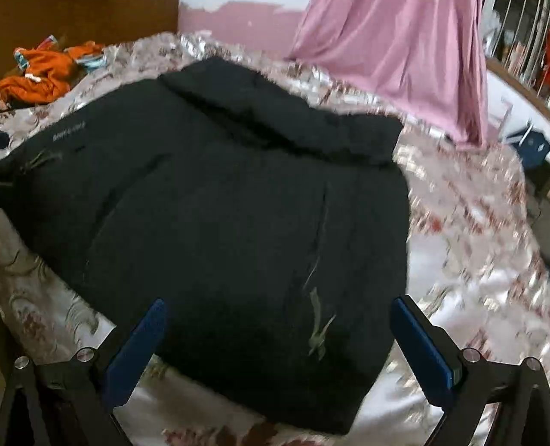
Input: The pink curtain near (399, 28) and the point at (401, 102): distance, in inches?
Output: roughly 16.1 inches
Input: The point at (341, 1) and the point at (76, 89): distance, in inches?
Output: roughly 48.7 inches
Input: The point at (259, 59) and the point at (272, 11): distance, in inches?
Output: roughly 15.3 inches
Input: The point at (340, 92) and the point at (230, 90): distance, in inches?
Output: roughly 28.0 inches
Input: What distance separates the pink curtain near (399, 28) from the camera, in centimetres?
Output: I'd estimate 94.8 centimetres.
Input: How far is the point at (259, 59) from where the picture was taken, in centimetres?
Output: Close to 110.4 centimetres.
